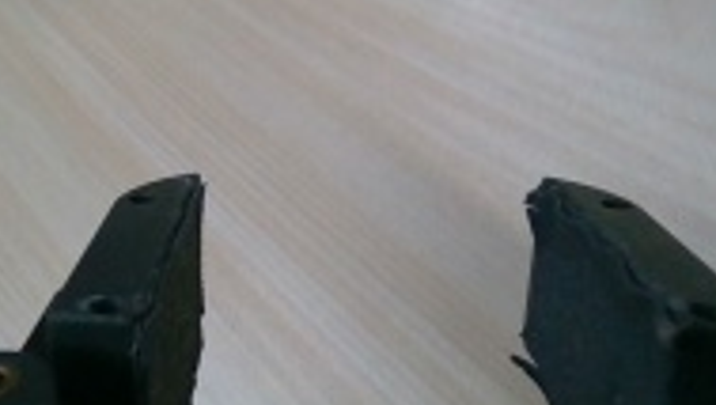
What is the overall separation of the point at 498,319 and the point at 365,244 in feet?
0.110

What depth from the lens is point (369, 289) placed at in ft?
0.583

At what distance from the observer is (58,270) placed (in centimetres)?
21.1

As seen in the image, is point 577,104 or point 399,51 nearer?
point 577,104

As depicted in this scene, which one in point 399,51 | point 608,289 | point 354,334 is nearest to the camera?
point 608,289

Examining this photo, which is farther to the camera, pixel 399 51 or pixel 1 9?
pixel 1 9

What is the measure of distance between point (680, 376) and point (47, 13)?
0.233m

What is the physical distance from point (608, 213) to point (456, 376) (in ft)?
0.260

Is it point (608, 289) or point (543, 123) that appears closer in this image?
point (608, 289)

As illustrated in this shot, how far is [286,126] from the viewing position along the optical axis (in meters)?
0.202

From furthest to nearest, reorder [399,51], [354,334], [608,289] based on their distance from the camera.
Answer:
[399,51] > [354,334] > [608,289]

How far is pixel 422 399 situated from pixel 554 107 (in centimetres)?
6.7

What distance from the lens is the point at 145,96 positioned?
22.3 centimetres

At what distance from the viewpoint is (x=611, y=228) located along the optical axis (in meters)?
0.088

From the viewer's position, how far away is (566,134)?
0.176 m

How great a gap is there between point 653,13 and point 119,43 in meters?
0.144

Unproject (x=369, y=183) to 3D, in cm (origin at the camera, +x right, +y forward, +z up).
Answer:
(0.2, 18.8, 0.4)

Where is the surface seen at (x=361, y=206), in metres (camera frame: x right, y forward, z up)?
(0.000, 0.186, -0.001)

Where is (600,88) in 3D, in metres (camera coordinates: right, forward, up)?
(0.050, 0.177, 0.024)

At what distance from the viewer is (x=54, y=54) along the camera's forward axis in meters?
0.245

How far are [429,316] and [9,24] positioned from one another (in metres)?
0.176

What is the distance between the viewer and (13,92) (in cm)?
24.5

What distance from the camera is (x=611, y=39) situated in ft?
0.592
